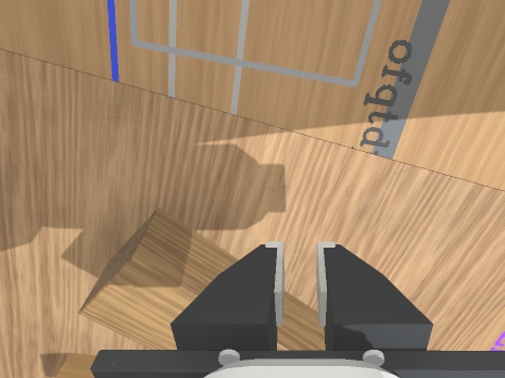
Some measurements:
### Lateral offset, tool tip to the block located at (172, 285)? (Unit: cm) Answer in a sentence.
Measured left/right from the fingertips, the block located at (172, 285) sits 5.3 cm left.

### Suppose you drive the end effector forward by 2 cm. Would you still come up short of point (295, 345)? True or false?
False.

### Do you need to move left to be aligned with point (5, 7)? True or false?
True.

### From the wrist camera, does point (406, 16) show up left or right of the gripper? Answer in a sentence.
Compared with the jaws, point (406, 16) is off to the right.

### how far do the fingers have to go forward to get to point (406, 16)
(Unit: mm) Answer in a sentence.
The forward offset of point (406, 16) from the gripper's fingertips along the gripper's axis is 41 mm.

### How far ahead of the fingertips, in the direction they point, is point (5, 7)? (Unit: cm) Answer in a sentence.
Projected onto the approach axis, the distance from the fingertips to point (5, 7) comes to 4.0 cm.

